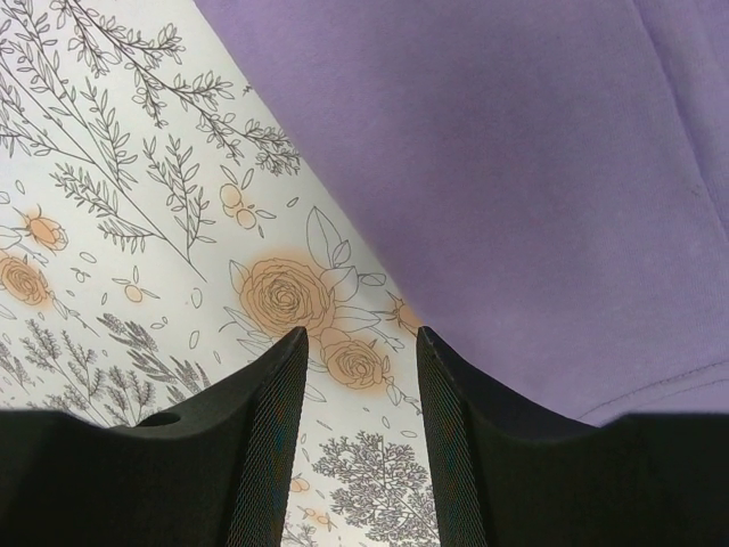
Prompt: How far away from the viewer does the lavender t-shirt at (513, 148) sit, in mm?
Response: Maybe 141 millimeters.

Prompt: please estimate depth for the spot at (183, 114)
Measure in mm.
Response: It's roughly 160 millimeters from the lens.

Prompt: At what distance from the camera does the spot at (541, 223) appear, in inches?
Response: 5.9 inches, roughly.

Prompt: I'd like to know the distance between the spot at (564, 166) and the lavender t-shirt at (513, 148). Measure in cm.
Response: Approximately 1.7 centimeters.

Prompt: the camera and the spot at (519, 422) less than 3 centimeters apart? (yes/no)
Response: No

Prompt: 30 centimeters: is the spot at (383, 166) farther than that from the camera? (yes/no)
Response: No

